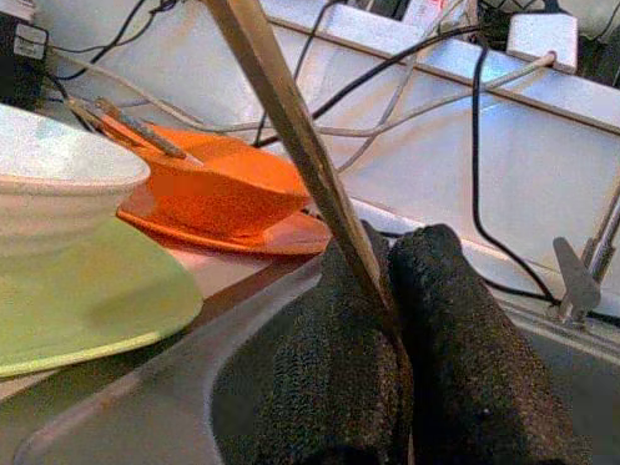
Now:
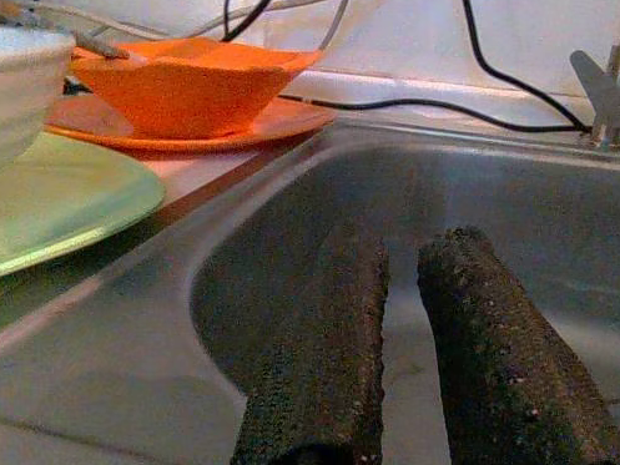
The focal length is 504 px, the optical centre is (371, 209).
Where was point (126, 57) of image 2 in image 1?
[183, 158]
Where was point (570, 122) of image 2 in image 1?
[542, 292]
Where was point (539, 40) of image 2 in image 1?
[528, 215]
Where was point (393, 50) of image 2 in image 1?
[400, 190]
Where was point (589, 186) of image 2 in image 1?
[551, 357]
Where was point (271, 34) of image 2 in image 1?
hidden
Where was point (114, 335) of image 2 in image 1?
[153, 439]
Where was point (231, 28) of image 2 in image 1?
[264, 136]
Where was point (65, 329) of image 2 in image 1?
[111, 424]
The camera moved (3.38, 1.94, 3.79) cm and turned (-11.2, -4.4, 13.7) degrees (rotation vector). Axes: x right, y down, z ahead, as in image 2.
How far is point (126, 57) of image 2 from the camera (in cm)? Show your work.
Match in image 1: (183, 158)
Lens distortion: small
With the camera's turn undone = (183, 158) rotated by (11.2, 4.4, -13.7) degrees = (202, 101)
Disparity in x = 202 − 126 = 76 px
Pixels from centre = 202 − 371 = -169 px
Depth = (focal length × move right − pixels from centre × move ahead) ÷ disparity = (504 × 3.38 − (-169) × 3.79) ÷ 76 = (1703.52 − (-640.51)) ÷ 76 = 2344.03 ÷ 76 = 30.8 cm
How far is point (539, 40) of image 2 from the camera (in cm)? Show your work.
Match in image 1: (528, 215)
Lens distortion: small
With the camera's turn undone = (528, 215) rotated by (11.2, 4.4, -13.7) degrees = (560, 71)
Disparity in y = 71 − 40 = 31 px
Pixels from centre = 71 − 209 = -138 px
Depth = (focal length × move down − pixels from centre × move ahead) ÷ disparity = (504 × 1.94 − (-138) × 3.79) ÷ 31 = (977.76 − (-523.02)) ÷ 31 = 1500.78 ÷ 31 = 48.4 cm
